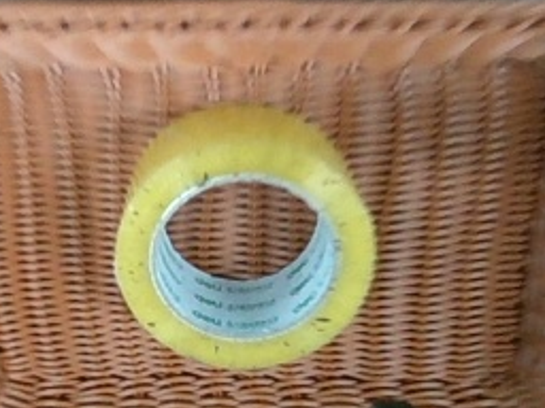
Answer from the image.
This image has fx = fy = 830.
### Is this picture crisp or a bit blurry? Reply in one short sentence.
The picture is a bit blurry.

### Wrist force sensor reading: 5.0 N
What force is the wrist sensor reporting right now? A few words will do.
5.0 N

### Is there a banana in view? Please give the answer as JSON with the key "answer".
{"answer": "no"}

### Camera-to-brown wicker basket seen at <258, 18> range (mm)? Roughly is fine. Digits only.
307

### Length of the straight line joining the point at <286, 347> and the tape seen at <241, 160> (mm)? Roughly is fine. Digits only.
93

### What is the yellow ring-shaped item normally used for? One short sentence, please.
It is normally used for sealing boxes or sticking things together.

